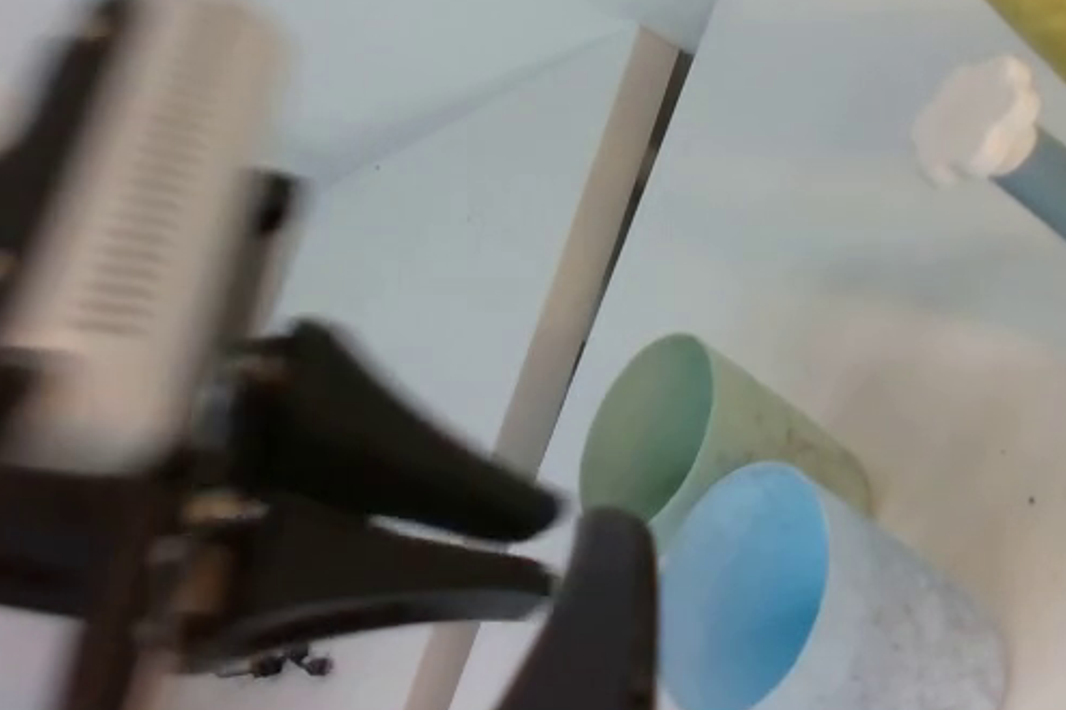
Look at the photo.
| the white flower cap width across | 2.6 cm |
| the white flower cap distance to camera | 26.9 cm |
